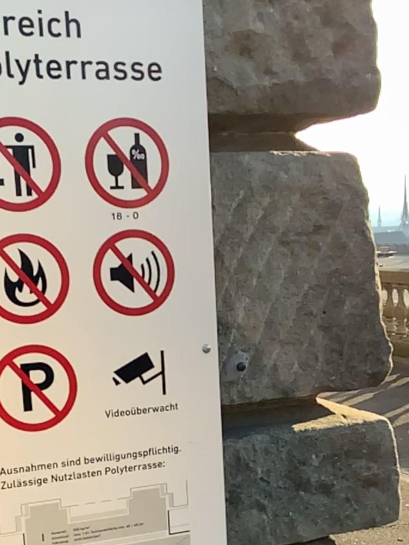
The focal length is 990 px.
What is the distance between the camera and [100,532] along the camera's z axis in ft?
4.87

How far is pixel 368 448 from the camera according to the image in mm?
1826

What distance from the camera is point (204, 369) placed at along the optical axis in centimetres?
154

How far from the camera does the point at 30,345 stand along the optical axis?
1.43m

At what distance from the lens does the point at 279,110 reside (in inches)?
74.1

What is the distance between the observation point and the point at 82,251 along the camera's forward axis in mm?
1457

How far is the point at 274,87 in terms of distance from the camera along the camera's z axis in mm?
1868

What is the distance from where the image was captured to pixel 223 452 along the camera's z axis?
1.73 meters

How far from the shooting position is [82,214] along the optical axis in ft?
4.79
